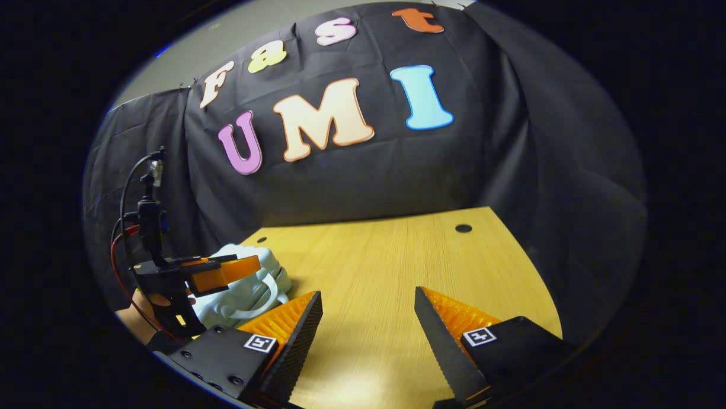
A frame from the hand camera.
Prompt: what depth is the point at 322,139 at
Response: 0.697 m

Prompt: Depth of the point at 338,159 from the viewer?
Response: 0.722 m

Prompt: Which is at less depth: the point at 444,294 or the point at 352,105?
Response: the point at 444,294

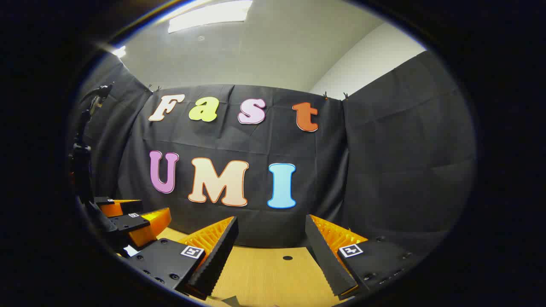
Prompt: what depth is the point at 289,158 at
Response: 0.883 m

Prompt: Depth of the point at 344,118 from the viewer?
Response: 0.985 m

